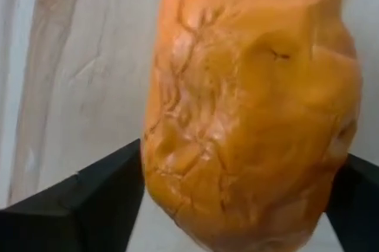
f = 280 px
In camera coordinates, the orange fruit near (x=251, y=105) has a depth of 6.2 centimeters.
